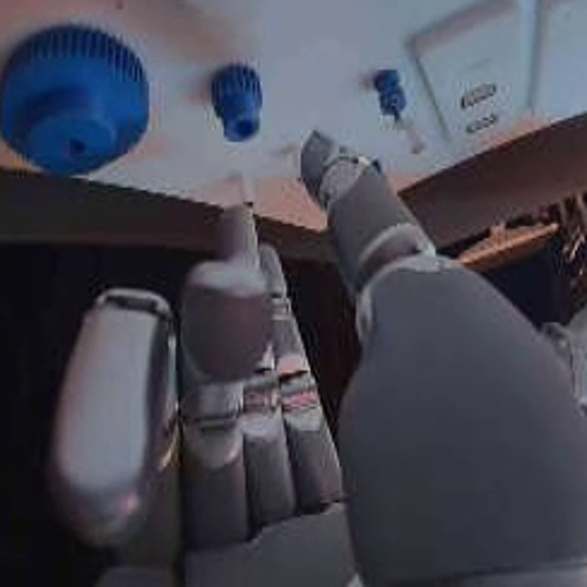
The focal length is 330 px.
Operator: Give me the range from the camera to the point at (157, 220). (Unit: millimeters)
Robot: around 245 millimeters
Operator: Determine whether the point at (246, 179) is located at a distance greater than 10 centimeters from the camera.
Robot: yes
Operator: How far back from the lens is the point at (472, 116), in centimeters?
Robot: around 18.1 centimeters
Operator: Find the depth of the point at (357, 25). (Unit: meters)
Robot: around 0.120 meters
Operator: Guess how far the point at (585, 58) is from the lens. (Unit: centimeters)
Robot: around 12.6 centimeters
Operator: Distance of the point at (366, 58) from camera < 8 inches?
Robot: yes
